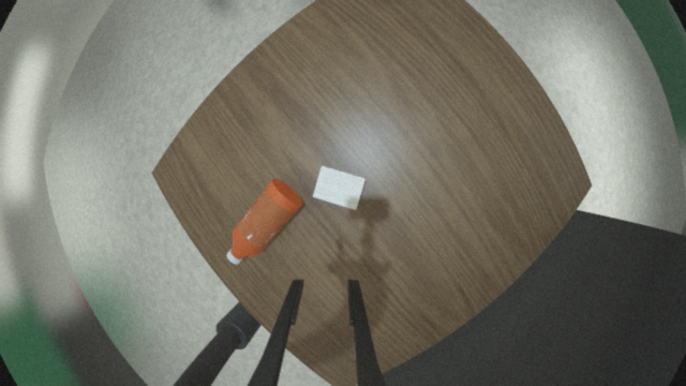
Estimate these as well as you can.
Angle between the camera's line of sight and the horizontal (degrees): 83
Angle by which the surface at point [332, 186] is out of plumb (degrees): 90
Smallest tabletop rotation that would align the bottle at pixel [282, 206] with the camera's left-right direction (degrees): 47
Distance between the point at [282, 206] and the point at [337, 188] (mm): 90
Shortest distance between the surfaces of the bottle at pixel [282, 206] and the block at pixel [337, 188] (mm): 28
